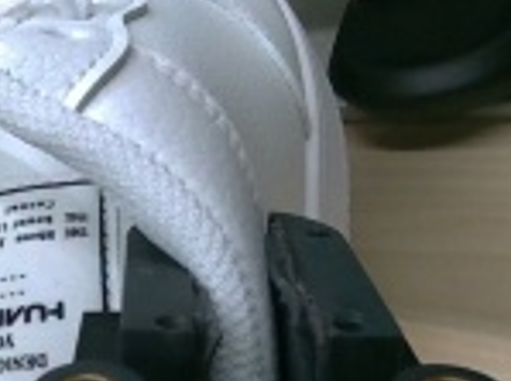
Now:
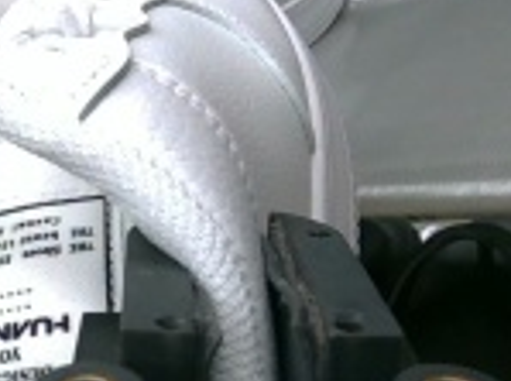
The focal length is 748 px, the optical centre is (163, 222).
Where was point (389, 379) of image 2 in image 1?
on the gripper
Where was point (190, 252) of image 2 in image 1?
moved
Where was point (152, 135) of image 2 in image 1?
moved
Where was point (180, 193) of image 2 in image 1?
moved
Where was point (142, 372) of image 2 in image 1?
on the gripper
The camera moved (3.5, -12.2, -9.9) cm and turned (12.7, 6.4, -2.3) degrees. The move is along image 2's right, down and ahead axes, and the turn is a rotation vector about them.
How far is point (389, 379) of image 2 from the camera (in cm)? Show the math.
Match in image 1: it moves with the camera, so can't triangulate
Depth by eye: about 7.5 cm
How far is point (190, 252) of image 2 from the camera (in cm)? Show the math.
Match in image 1: it moved, so can't triangulate
Depth by eye: about 9.1 cm
